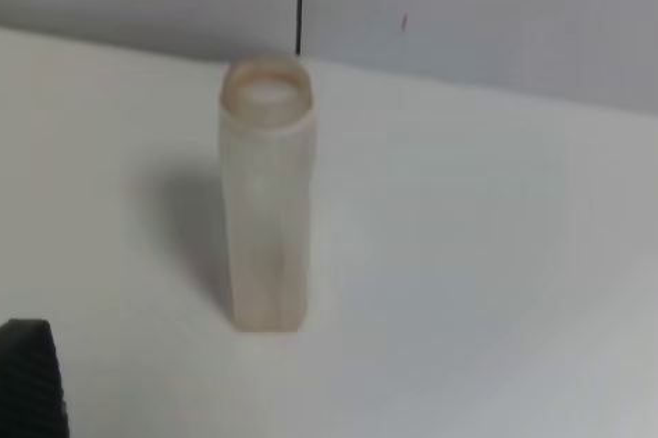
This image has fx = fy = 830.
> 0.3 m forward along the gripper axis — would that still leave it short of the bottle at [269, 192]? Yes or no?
No
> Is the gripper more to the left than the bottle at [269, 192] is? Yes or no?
No
